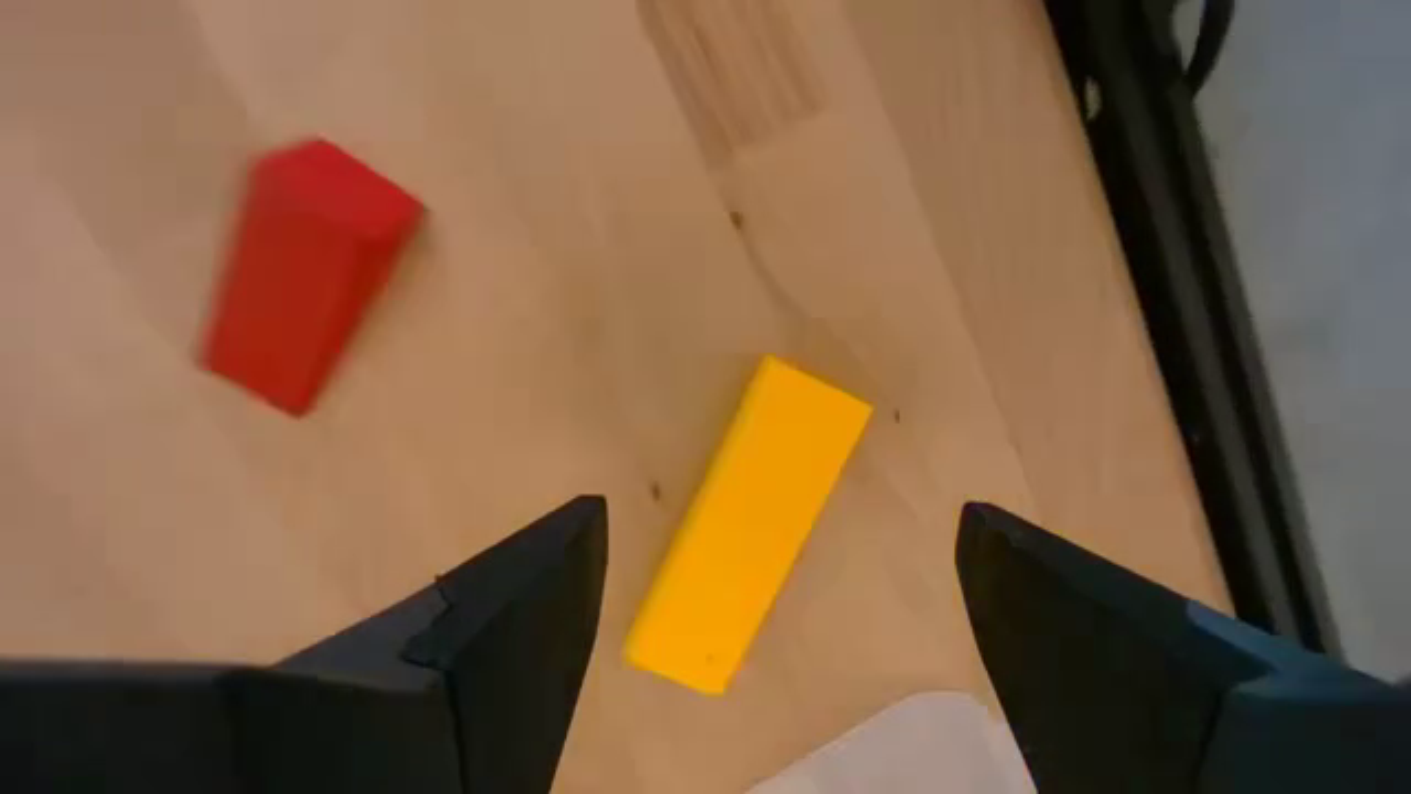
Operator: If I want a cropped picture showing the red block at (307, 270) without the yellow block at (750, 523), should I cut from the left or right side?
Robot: Right.
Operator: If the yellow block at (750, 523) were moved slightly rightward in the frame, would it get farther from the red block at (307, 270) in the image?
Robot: Yes.
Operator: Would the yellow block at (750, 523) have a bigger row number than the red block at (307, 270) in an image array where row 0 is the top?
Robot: Yes.
